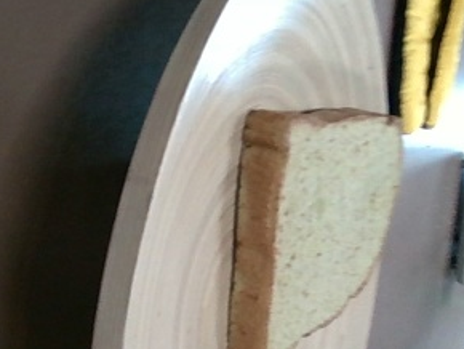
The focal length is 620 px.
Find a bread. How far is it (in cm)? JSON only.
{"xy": [320, 170], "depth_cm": 26.0}
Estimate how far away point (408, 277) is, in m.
0.760
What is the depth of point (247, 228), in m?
0.246
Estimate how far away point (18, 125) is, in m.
0.177
